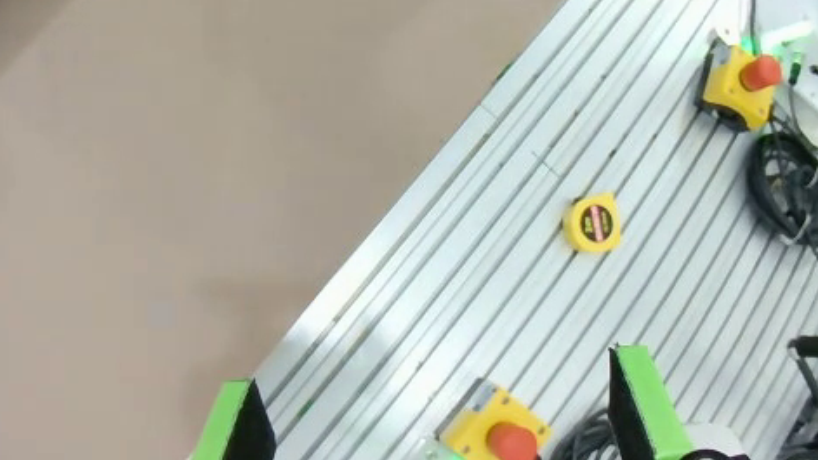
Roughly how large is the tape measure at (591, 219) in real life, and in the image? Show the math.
Real size ≈ 5.9 cm
Opposite edges: (591, 195), (591, 252)
Size in the image = 252 − 195 = 57 px
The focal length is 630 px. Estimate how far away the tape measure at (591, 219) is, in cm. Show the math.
Depth = focal length × real size / size in the image = 630 × 5.9 / 57 = 65.2 cm
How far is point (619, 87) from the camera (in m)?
0.690
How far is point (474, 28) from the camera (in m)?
0.499
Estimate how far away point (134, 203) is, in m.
0.415
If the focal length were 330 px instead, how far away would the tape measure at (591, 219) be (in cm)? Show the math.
Depth = focal length × real size / size in the image = 330 × 5.9 / 57 = 34.2 cm
